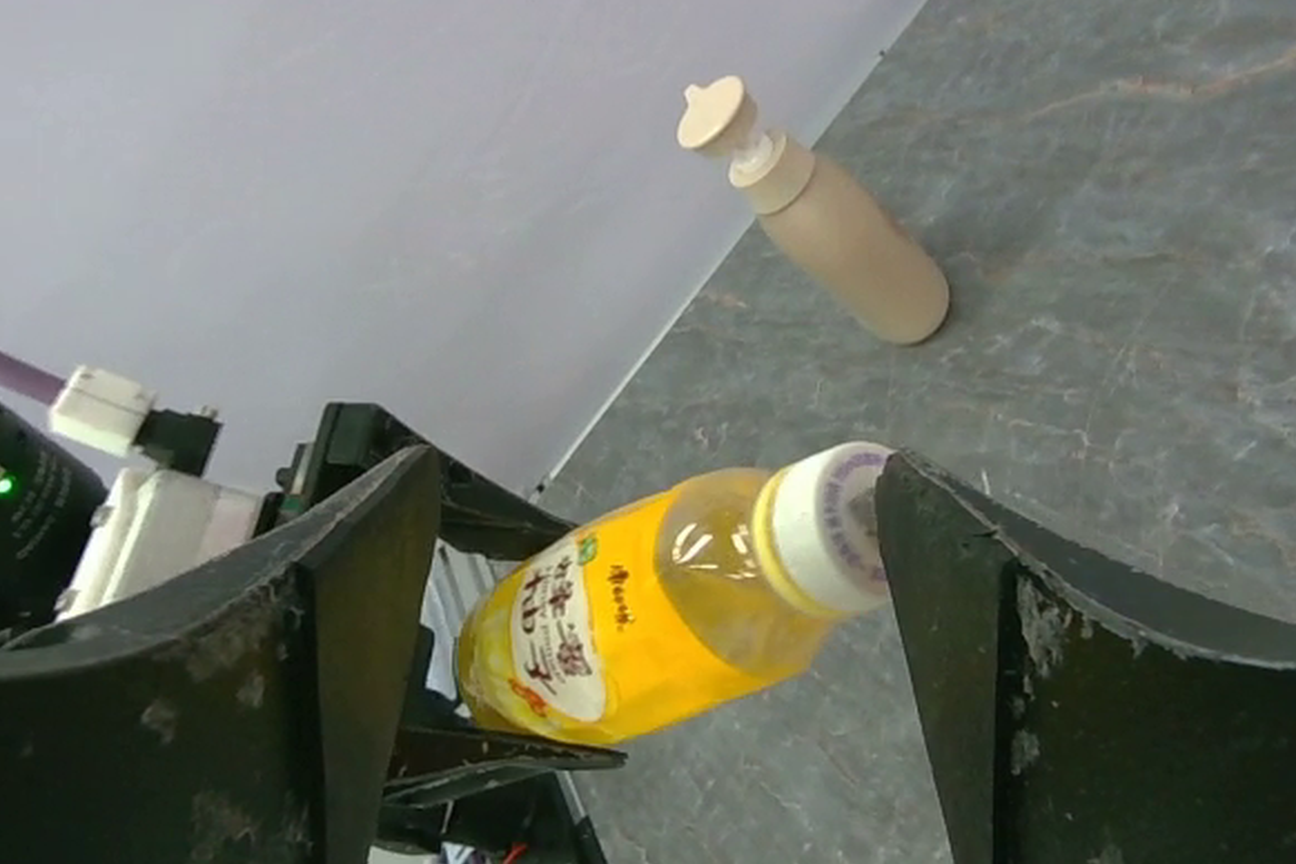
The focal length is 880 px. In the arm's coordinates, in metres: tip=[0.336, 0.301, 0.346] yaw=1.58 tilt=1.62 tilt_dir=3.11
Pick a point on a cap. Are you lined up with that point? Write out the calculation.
Cap: pixel (822, 504)
Spot straight below the gripper: (748, 526)
Offset right in the picture ≈ 0.018 m
Offset up in the picture ≈ -0.004 m
Picture right, in the arm's axes = (cos(yaw), sin(yaw)) = (cos(1.58), sin(1.58)) = (-0.009, 1.000)
Picture up, in the arm's axes = (-sin(yaw), cos(yaw)) = (-1.000, -0.009)
Move = offset right × picture right + offset up × picture up = 0.018 × (-0.009, 1.000) + (-0.004) × (-1.000, -0.009) = (0.004, 0.018) m
Goal = tip + move = (0.336, 0.301) + (0.004, 0.018) = (0.340, 0.319) m
Length of the move = √(0.004² + 0.018²) = 0.018 m
Lined up (within 0.02 m)? 0.018 < 0.02, so yes
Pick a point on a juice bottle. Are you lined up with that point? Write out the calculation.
Juice bottle: pixel (704, 593)
Spot straight below the gripper: (748, 526)
Offset right in the picture ≈ -0.025 m
Offset up in the picture ≈ 0.002 m
Picture right, in the arm's axes = (cos(yaw), sin(yaw)) = (cos(1.58), sin(1.58)) = (-0.009, 1.000)
Picture up, in the arm's axes = (-sin(yaw), cos(yaw)) = (-1.000, -0.009)
Move = offset right × picture right + offset up × picture up = -0.025 × (-0.009, 1.000) + 0.002 × (-1.000, -0.009) = (-0.002, -0.025) m
Goal = tip + move = (0.336, 0.301) + (-0.002, -0.025) = (0.334, 0.276) m
Length of the move = √((-0.002)² + (-0.025)²) = 0.025 m
Lined up (within 0.02 m)? 0.025 ≥ 0.02, so no
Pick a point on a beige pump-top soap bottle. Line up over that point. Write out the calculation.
Beige pump-top soap bottle: pixel (818, 214)
Spot straight below the gripper: (748, 526)
Offset right in the picture ≈ -0.056 m, after correcting for the viewing angle (in raw pixels, the point is right of the landing spot)
Offset up in the picture ≈ 0.313 m
Picture right, in the arm's axes = (cos(yaw), sin(yaw)) = (cos(1.58), sin(1.58)) = (-0.009, 1.000)
Picture up, in the arm's axes = (-sin(yaw), cos(yaw)) = (-1.000, -0.009)
Move = offset right × picture right + offset up × picture up = -0.056 × (-0.009, 1.000) + 0.313 × (-1.000, -0.009) = (-0.312, -0.059) m
Goal = tip + move = (0.336, 0.301) + (-0.312, -0.059) = (0.024, 0.242) m
Length of the move = √((-0.312)² + (-0.059)²) = 0.318 m
Lined up before the move (within 0.02 m)? 0.318 ≥ 0.02, so no
